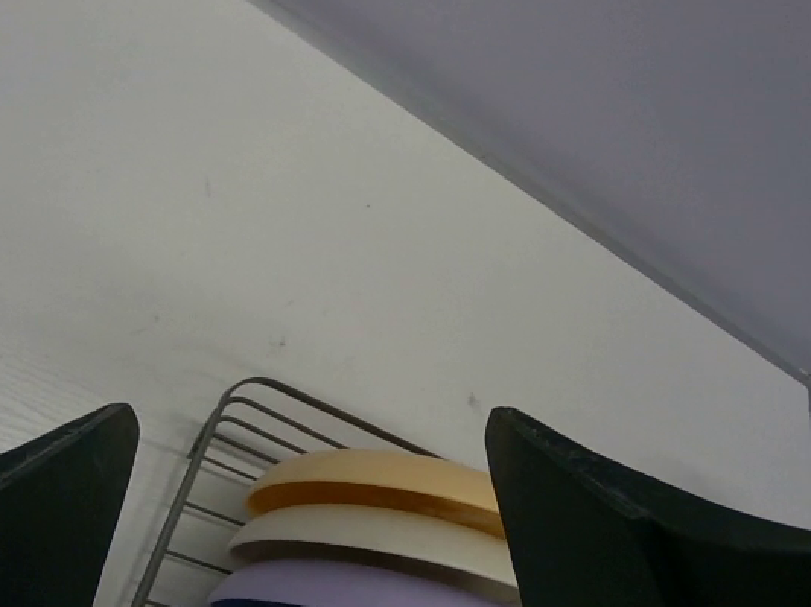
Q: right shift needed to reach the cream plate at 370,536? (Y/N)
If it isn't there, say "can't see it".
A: Y
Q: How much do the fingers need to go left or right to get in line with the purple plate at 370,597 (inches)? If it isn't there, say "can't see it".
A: right by 0.8 in
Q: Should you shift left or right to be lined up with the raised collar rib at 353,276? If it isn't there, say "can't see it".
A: can't see it
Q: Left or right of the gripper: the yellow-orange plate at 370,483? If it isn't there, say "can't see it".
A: right
